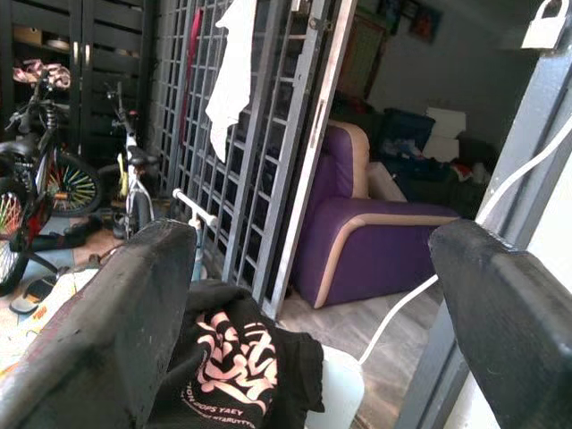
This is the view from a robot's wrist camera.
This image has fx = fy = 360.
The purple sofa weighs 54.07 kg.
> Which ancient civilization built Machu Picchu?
The Inca
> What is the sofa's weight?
54.07 kg
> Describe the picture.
Between two dark gripper fingers, an open metal gate leads to a room with a purple sofa, with bicycles on the left and a black cloth with pink print in front.
> What's the distance from my viewpoint to the surface at [8, 215]?
That's 1.36 m.
> Which of these two is further from the camera: the surface at [550, 236], the surface at [29, 174]?
the surface at [29, 174]
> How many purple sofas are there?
There is one purple sofa.
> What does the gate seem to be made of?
Painted metal
